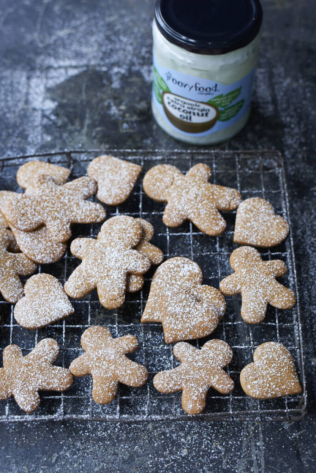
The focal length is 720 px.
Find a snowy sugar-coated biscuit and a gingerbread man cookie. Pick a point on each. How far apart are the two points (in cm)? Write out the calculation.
Snowy sugar-coated biscuit: pixel (190, 196), depth ≈ 59.6 cm
Gingerbread man cookie: pixel (54, 206), depth ≈ 58.6 cm
Gap in the image plane ≈ 11.2 cm
Depth gap = 59.6 - 58.6 = 1.0 cm
Distance = √(gap in the image plane² + depth gap²) = √(11.2² + 1.0²) = 11.2 cm
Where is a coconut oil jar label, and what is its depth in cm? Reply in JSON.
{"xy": [199, 100], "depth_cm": 59.6}
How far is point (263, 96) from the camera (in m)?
0.69
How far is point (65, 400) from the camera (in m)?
0.57
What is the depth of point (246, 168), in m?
0.65
